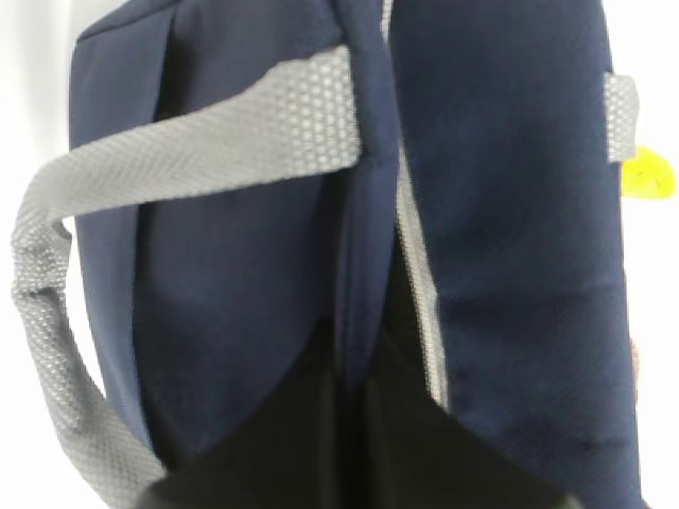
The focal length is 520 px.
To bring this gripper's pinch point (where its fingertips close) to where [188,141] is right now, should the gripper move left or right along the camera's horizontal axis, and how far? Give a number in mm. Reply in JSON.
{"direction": "left", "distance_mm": 31}

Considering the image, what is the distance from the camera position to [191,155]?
9.8 cm

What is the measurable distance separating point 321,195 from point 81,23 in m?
0.210

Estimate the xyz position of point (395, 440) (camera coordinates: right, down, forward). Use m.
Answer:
(0.008, 0.028, 0.071)

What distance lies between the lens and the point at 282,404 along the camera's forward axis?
81mm

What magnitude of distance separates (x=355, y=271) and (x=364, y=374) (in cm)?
1.9

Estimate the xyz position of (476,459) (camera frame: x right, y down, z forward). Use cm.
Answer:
(1.7, 2.8, 6.7)

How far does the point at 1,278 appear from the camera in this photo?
266 millimetres

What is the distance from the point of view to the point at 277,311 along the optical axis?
118 mm

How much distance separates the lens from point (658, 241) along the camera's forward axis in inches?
14.99

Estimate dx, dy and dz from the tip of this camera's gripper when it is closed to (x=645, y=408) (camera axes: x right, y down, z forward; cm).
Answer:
(22.5, 9.6, 27.1)

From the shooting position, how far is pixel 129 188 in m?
0.103

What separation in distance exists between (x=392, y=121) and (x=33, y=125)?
223 millimetres

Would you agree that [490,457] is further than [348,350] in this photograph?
No

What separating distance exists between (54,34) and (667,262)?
0.415 meters

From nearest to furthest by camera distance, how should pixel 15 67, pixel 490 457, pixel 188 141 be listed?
pixel 490 457 → pixel 188 141 → pixel 15 67

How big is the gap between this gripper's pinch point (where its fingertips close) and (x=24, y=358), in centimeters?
22.4

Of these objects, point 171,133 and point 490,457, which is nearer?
point 490,457

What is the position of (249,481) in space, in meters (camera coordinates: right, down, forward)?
(-0.010, 0.027, 0.058)

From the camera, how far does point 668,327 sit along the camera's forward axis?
1.283ft

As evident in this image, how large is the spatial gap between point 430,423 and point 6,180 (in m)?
0.252

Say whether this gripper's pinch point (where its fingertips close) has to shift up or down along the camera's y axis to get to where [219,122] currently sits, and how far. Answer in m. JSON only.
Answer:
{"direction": "up", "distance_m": 0.053}

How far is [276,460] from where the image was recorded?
0.212 ft

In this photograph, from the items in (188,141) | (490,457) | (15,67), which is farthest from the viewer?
(15,67)

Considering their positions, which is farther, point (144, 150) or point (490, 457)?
point (144, 150)

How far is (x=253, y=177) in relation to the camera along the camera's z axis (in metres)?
0.096
